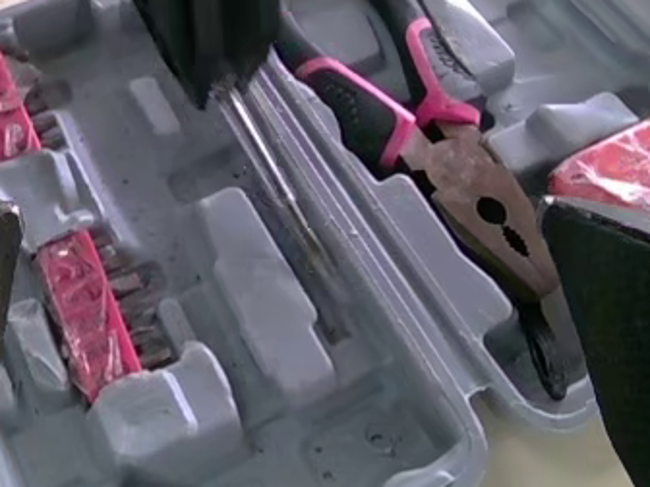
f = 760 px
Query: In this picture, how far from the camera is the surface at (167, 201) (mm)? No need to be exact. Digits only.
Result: 232
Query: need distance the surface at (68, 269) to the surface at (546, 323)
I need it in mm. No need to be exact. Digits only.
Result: 133
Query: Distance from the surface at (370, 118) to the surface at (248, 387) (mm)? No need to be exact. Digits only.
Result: 90
